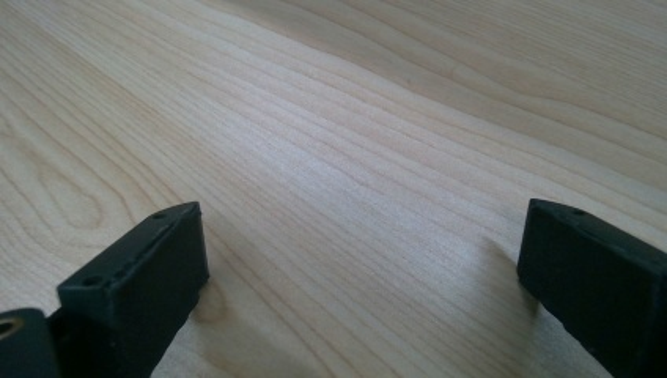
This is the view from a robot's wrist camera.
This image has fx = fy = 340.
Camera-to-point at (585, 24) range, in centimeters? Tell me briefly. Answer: The depth is 14.9 cm.
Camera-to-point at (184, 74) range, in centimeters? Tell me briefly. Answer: The depth is 13.4 cm.
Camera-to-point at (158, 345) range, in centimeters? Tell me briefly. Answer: The depth is 6.6 cm.
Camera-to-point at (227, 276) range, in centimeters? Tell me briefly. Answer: The depth is 9.8 cm.
